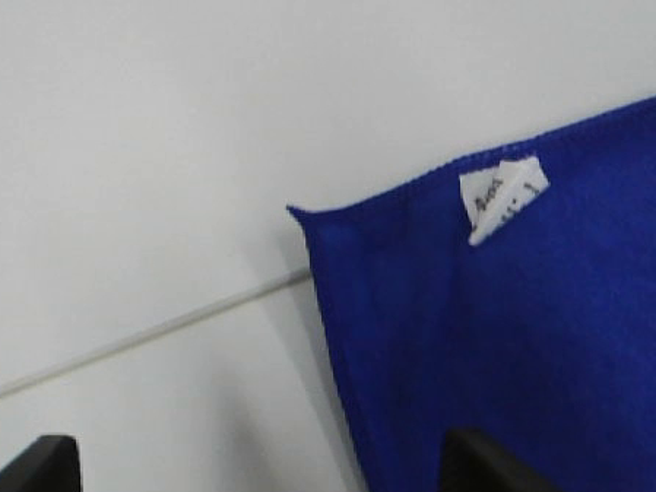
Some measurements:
Q: Teleop check — nudging the hand 12 cm forward, would it still be short of the blue towel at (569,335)? Answer yes or no.
A: no
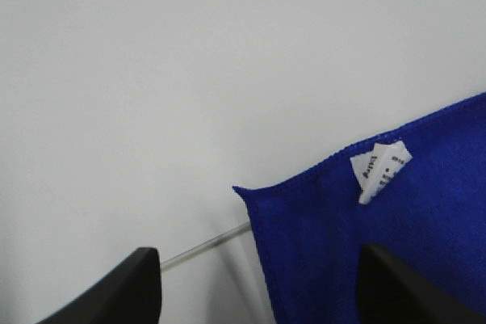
Q: Teleop check — nudging the hand 10 cm forward, would it still be short of the blue towel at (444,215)? Answer yes or no.
A: no
